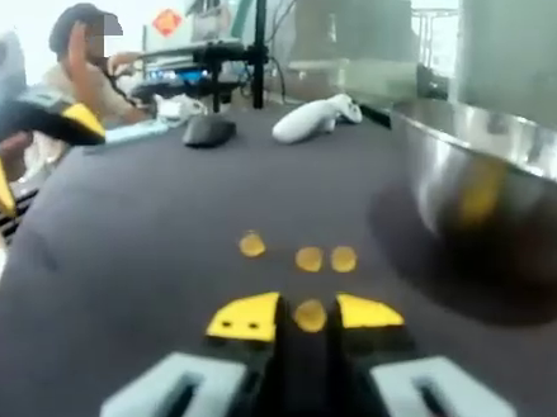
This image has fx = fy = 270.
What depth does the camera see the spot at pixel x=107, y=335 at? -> approx. 4.0 in
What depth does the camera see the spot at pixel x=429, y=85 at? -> approx. 19.7 in
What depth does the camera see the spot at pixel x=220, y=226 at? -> approx. 7.5 in
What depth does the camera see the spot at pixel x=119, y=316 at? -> approx. 4.5 in
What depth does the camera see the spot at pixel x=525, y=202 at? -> approx. 2.5 in
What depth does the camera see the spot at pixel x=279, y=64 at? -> approx. 40.8 in
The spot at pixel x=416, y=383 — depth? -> approx. 2.0 in
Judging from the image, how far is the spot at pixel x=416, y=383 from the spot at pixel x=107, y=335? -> approx. 5.2 in
